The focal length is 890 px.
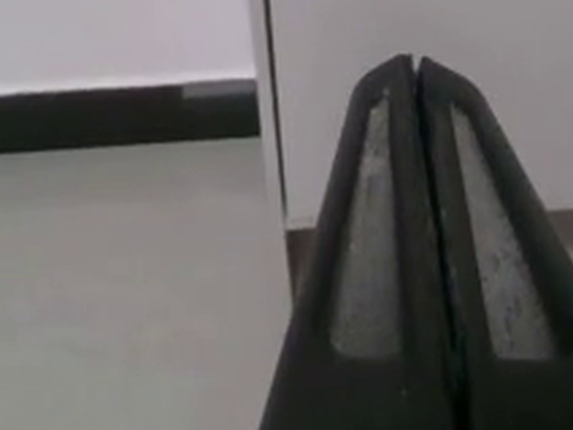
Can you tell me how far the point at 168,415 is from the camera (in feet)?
2.15

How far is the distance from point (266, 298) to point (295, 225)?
0.14m

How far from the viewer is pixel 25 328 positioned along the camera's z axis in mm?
708

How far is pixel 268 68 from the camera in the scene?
498 mm

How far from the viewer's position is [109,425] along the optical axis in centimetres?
65.1

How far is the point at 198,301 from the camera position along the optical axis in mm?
716

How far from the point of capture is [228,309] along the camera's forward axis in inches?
28.01

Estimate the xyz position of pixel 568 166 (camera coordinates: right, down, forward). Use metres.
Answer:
(0.188, -0.033, 0.574)

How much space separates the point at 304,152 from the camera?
548 millimetres

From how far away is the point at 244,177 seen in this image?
31.36 inches

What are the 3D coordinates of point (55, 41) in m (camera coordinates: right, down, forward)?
(-0.193, -0.147, 0.745)

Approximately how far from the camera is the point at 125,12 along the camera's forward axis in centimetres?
72.9

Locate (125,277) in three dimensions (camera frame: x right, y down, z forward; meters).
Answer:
(-0.128, 0.048, 0.733)
